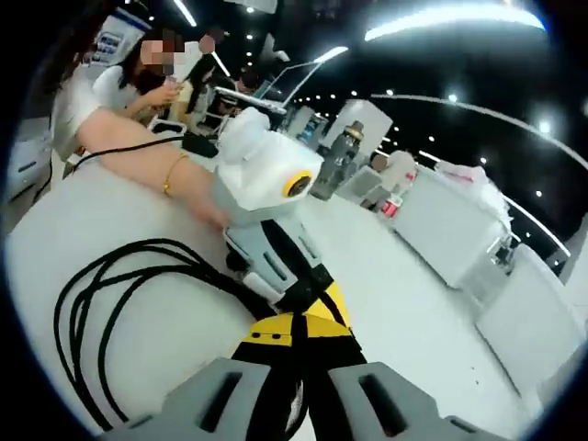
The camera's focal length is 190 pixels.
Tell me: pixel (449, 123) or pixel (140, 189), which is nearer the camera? Pixel (140, 189)
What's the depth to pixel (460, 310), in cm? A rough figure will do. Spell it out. Thirty-five centimetres
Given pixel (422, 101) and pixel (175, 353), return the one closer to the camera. Pixel (175, 353)
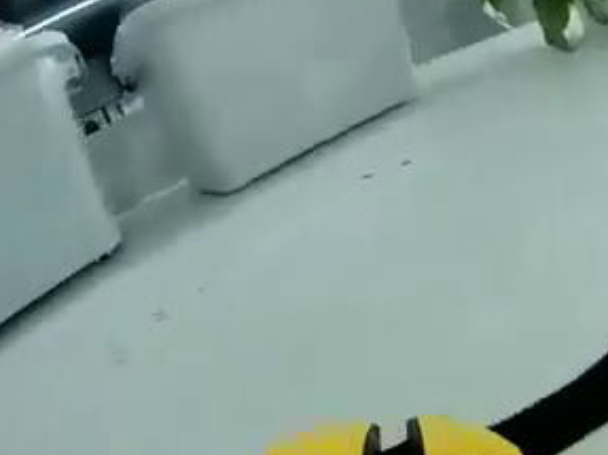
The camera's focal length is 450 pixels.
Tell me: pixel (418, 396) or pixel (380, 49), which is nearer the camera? Pixel (418, 396)
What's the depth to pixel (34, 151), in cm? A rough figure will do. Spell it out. Forty-four centimetres
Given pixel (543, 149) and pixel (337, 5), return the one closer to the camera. Pixel (543, 149)
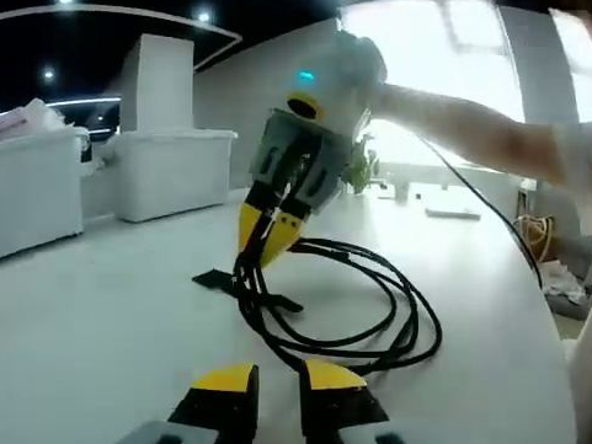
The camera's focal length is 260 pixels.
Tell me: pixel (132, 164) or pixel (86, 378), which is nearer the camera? Pixel (86, 378)
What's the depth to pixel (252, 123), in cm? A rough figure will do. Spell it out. Three hundred twenty-one centimetres
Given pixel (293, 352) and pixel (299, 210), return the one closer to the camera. Pixel (293, 352)
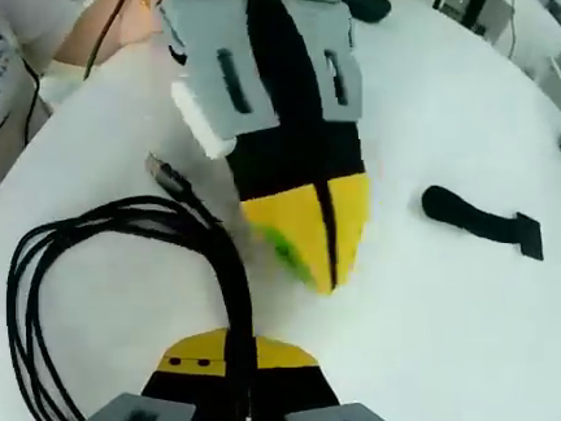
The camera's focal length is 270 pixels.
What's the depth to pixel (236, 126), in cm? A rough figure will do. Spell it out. Nine centimetres
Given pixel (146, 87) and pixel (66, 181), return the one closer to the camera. Pixel (66, 181)
